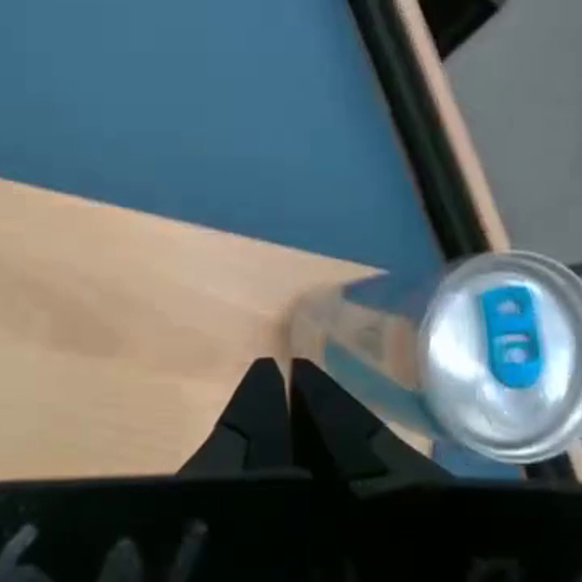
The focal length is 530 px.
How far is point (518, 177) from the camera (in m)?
1.26
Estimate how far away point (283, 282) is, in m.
0.26
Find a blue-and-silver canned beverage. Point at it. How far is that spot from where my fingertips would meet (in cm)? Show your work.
Where the fingertips would meet: at (288, 383), depth ≈ 10.9 cm
Blue-and-silver canned beverage: at (468, 350), depth ≈ 12.7 cm
Ahead = object depth − fingertip depth = 12.7 − 10.9 = 1.8 cm
Right of the fingertips ≈ 4.5 cm
Down from the fingertips ≈ -0.5 cm
Distance = √(ahead² + right² + down²) = √(1.8² + 4.5² + (-0.5)²) = 4.9 cm
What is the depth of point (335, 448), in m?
0.07
